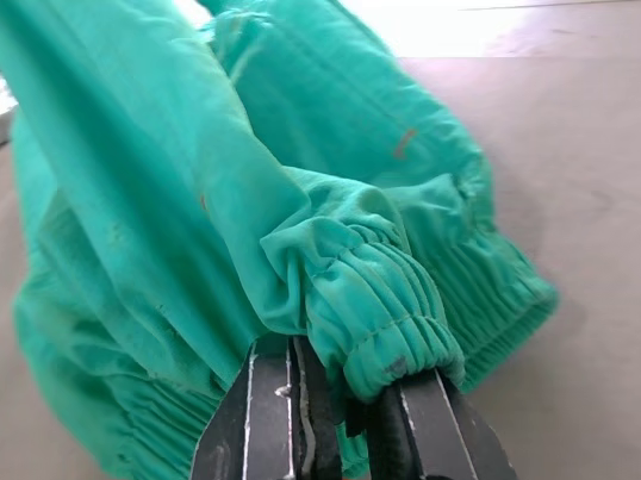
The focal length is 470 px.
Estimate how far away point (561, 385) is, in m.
0.112
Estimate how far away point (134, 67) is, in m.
0.118
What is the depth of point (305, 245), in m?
0.080
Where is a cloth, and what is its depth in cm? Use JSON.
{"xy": [236, 181], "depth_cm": 9.2}
